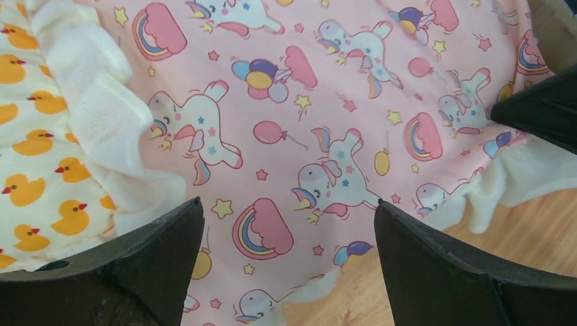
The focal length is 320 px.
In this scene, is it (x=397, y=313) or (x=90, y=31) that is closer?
(x=397, y=313)

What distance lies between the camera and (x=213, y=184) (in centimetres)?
17.7

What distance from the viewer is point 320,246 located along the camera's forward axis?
0.183 m

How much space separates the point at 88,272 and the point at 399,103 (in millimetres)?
203

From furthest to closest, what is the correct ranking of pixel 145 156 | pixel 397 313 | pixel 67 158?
pixel 145 156
pixel 67 158
pixel 397 313

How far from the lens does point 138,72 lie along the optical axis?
0.610 ft

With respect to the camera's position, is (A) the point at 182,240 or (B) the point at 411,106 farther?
(B) the point at 411,106

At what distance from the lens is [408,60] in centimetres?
22.9

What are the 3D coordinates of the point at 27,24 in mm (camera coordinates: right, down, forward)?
(-143, -76, 176)

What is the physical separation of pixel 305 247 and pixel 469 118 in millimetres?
149

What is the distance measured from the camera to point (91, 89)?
16.5 centimetres

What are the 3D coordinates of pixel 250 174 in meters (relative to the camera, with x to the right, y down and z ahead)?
(-0.021, 0.007, 0.180)

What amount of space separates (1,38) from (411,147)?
0.778ft

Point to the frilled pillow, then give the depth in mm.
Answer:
(18, 137), 152 mm

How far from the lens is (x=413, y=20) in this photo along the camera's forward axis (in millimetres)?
231

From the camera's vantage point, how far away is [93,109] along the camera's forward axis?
0.529 ft

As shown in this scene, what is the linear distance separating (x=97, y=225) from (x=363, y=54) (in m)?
0.193

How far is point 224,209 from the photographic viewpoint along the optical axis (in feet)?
0.574
